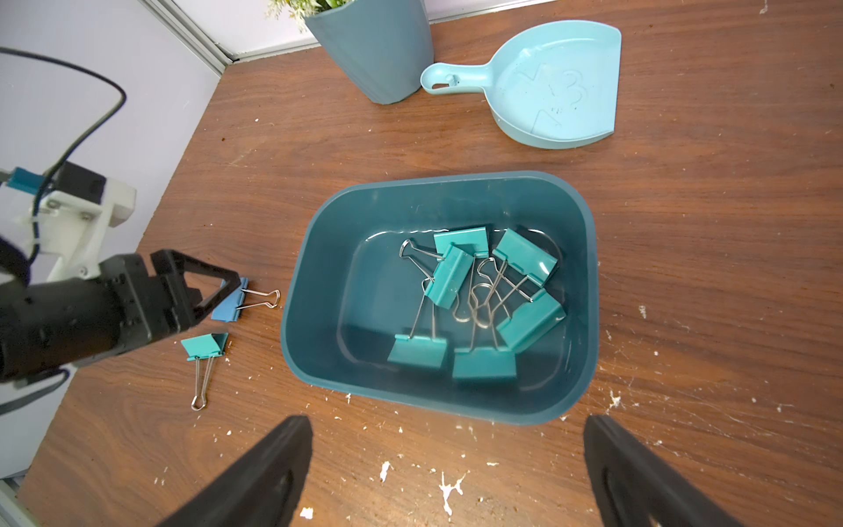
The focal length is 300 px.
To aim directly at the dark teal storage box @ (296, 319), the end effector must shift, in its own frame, down.
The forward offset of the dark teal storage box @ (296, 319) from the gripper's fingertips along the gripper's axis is 15.3 centimetres.
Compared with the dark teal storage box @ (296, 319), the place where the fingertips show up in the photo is lower.
